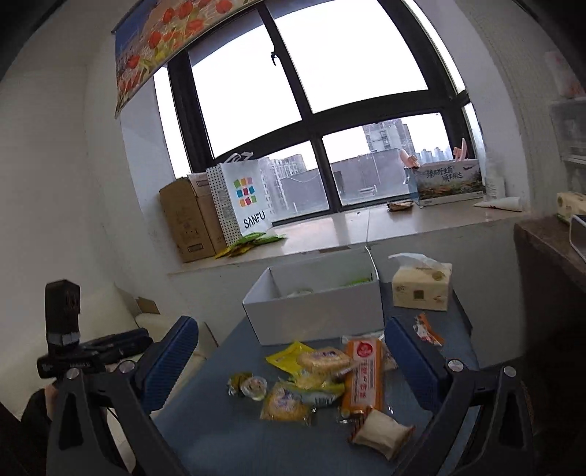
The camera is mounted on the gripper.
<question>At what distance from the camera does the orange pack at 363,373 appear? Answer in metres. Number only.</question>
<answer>0.29</answer>
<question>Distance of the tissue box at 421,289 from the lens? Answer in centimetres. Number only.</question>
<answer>41</answer>
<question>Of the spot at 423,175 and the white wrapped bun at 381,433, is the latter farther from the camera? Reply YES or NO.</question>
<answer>NO.</answer>
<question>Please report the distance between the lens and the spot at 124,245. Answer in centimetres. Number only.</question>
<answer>105</answer>
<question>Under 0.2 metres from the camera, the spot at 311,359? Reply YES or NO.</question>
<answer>NO.</answer>
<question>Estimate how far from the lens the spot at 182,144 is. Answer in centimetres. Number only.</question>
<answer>121</answer>
